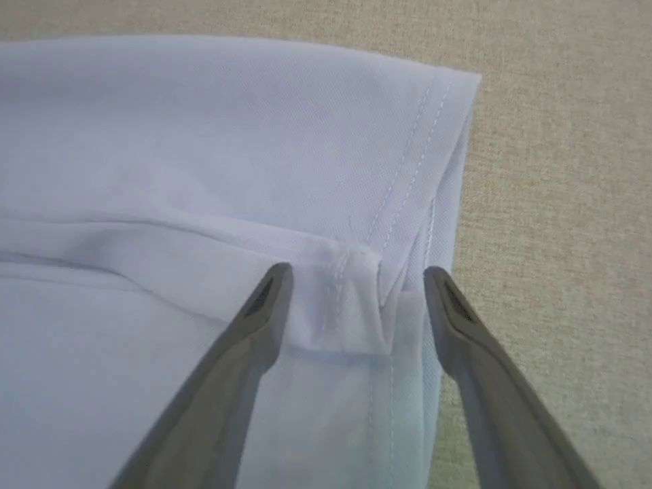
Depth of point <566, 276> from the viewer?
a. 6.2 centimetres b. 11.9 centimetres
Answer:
b.
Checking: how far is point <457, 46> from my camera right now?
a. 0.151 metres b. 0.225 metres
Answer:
a.
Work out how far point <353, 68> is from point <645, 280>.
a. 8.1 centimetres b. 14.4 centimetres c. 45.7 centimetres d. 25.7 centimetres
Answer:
b.
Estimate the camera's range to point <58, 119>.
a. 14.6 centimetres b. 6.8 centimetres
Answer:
a.
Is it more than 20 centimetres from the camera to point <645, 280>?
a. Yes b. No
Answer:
b.
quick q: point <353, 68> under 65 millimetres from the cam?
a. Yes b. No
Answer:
b.
